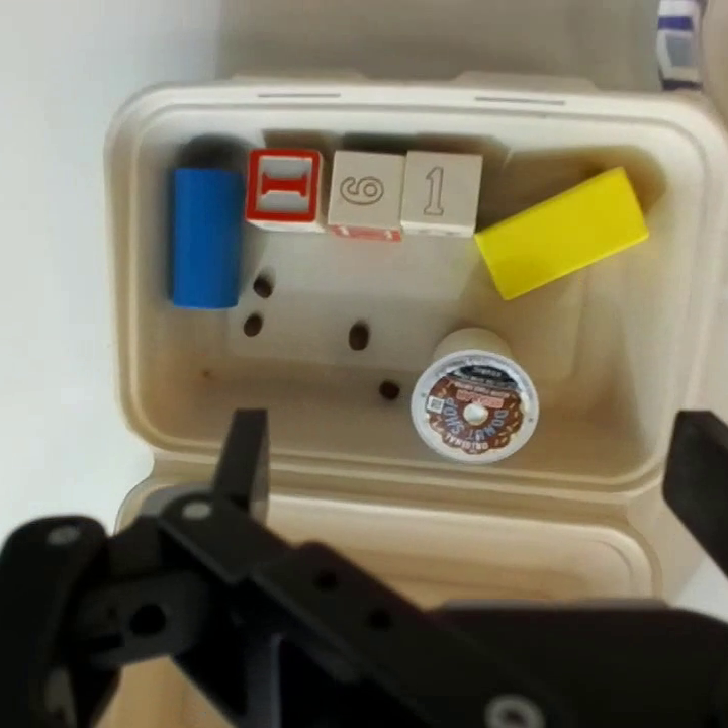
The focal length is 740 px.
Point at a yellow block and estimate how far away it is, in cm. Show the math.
Location: (582, 225)
Opposite edges: (488, 268), (636, 200)
Span in pixels = √((636 - 488)² + (268 - 200)²) = 163 px
Physical span ≈ 6.1 cm
Depth = focal length × physical span / span in pixels = 740 × 6.1 / 163 = 27.7 cm
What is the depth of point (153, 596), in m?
0.113
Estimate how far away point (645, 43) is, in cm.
30.5
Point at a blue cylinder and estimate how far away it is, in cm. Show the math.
Location: (204, 188)
Opposite edges: (201, 309), (209, 168)
Span in pixels = √((209 - 201)² + (309 - 168)²) = 141 px
Physical span ≈ 6.1 cm
Depth = focal length × physical span / span in pixels = 740 × 6.1 / 141 = 32.0 cm
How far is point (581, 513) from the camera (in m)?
0.306
